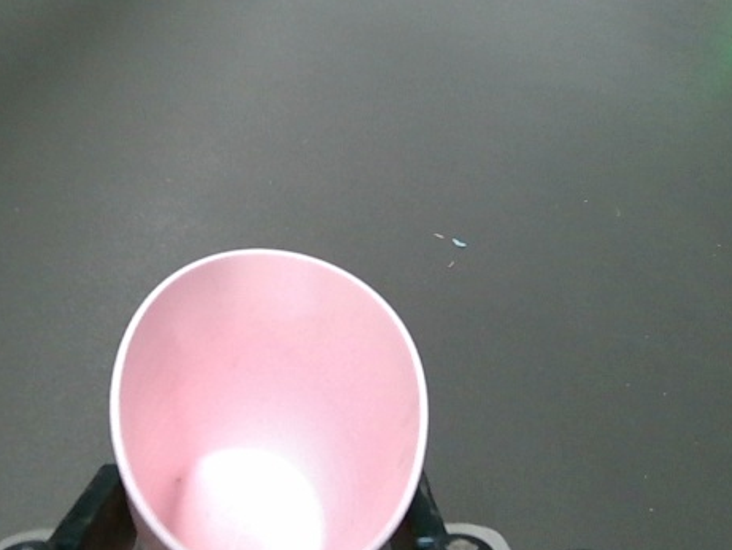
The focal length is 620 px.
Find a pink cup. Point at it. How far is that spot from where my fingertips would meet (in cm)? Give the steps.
Where the fingertips would meet: pixel (263, 517), depth ≈ 16.4 cm
Pink cup: pixel (270, 396), depth ≈ 18.1 cm
Forward = object depth − fingertip depth = 18.1 − 16.4 = 1.7 cm
Right of the fingertips ≈ 0.1 cm
Down from the fingertips ≈ -2.9 cm
Total distance = √(forward² + right² + down²) = √(1.7² + 0.1² + (-2.9)²) = 3.4 cm
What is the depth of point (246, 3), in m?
0.46
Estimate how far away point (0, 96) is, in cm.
31.5
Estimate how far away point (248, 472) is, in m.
0.19
